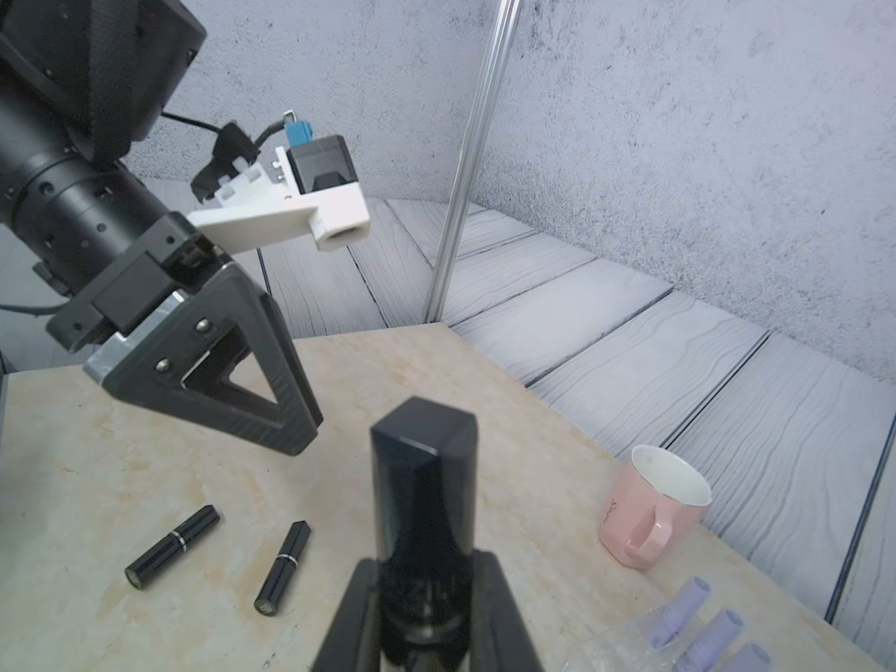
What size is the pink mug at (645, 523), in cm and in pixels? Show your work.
Real size ≈ 12.8 cm
Edge pixels: (623, 564), (681, 458)
Size in the image = √((681 - 623)² + (564 - 458)²) = 121 px
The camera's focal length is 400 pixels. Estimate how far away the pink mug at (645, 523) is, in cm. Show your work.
Depth = focal length · real size / size in the image = 400 · 12.8 / 121 = 42.3 cm
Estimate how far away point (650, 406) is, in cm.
60.1
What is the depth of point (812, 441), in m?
0.47
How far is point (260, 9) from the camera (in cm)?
49.6
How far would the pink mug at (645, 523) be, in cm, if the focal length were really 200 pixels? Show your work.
Depth = focal length · real size / size in the image = 200 · 12.8 / 121 = 21.2 cm
